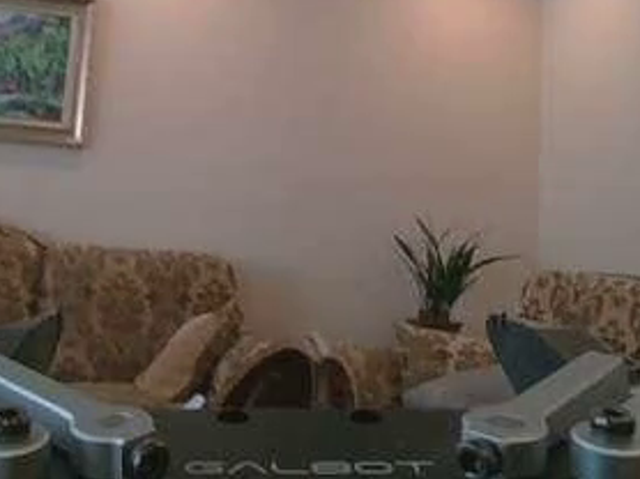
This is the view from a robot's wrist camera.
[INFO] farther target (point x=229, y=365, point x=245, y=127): point x=245, y=127
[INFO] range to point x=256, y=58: 3.8 metres
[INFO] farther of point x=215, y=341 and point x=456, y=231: point x=456, y=231
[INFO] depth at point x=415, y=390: 2.5 metres
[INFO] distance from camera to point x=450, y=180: 4.1 metres
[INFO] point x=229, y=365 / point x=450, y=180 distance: 1.6 metres
